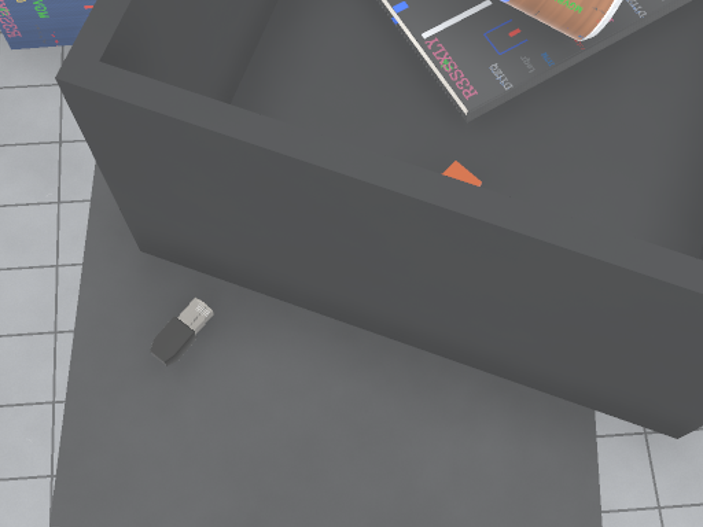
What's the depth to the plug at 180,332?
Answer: The plug at 180,332 sits about 47.2 centimetres away.
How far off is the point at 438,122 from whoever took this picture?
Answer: About 53.2 centimetres.
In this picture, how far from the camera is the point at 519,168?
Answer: 52.3 centimetres or so.
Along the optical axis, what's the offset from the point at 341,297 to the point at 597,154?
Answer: About 7.4 centimetres further away.
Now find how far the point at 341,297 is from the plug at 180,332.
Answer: Around 8.7 centimetres, point to point.
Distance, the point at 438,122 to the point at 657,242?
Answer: Roughly 13.8 centimetres in a straight line.
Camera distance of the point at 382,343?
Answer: Close to 48.6 centimetres.
